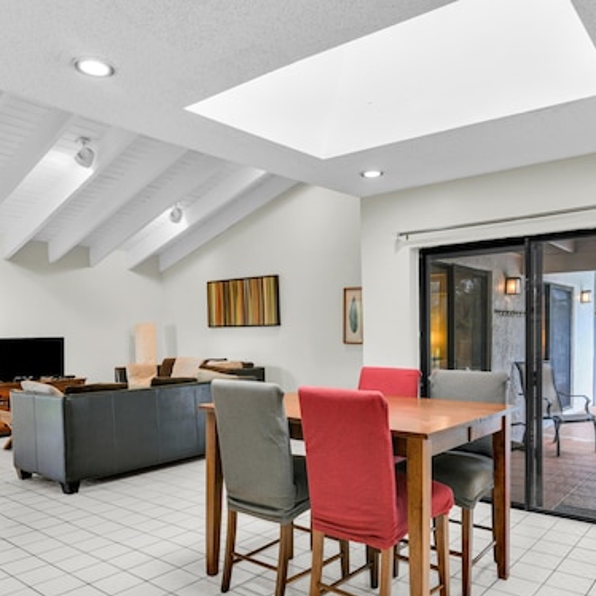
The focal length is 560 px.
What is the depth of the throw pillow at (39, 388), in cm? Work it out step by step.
Opposite edges: (20, 385), (61, 391)
Actual size ≈ 36.2 cm
Size in the image = √((61 - 20)² + (391 - 385)²) = 41 px
Depth = focal length × actual size / size in the image = 560 × 36.2 / 41 = 494.4 cm
